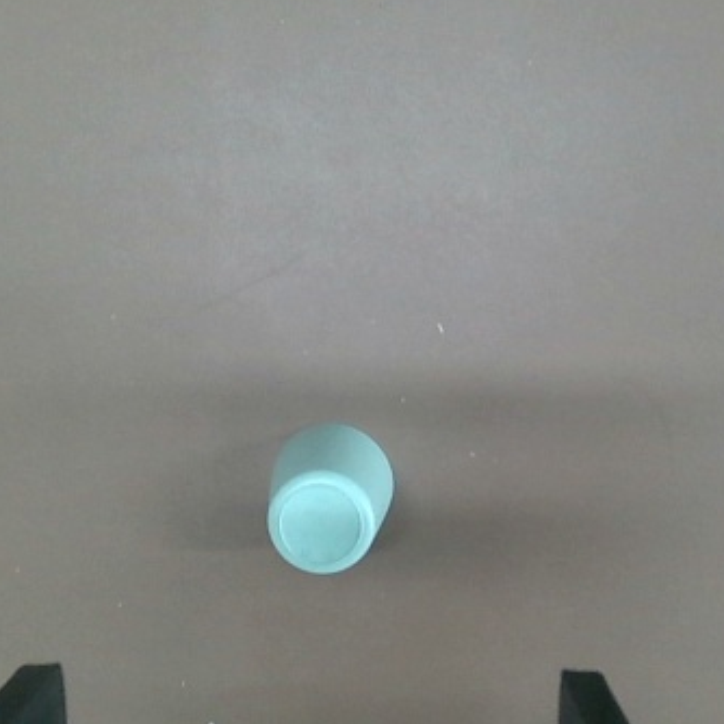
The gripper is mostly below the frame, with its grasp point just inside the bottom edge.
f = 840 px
Would the light blue cup remain out ahead of the end effector after it moves 60 centimetres forward? Answer yes or no.
Answer:
no
